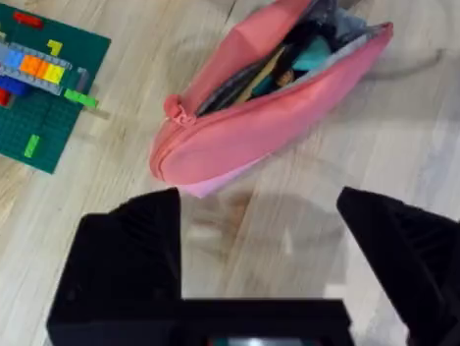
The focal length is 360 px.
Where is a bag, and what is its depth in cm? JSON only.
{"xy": [217, 136], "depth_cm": 27.9}
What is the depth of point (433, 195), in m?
0.332
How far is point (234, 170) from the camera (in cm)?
32.7
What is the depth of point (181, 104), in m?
0.280
